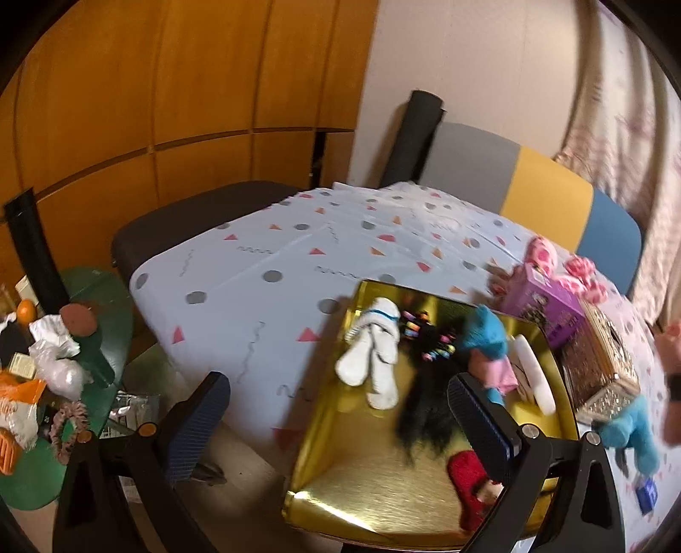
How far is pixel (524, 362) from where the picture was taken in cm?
about 23.4 centimetres
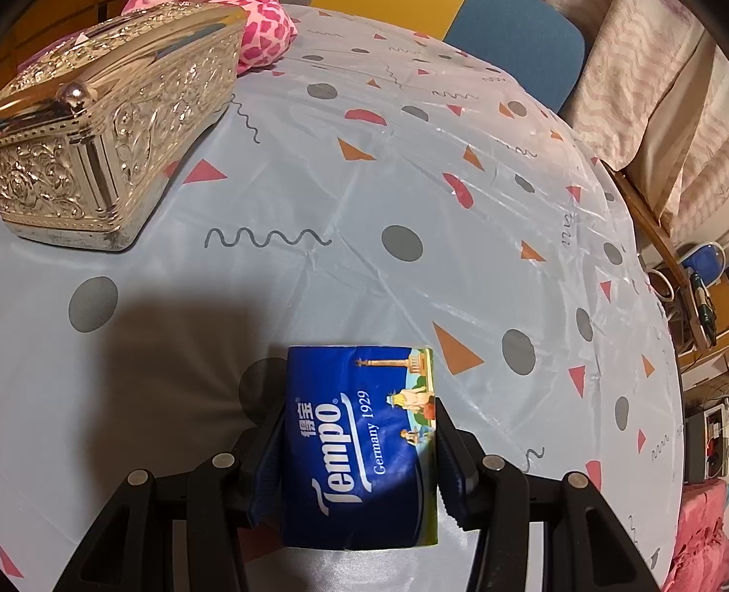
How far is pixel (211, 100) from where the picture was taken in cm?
about 15.3 centimetres
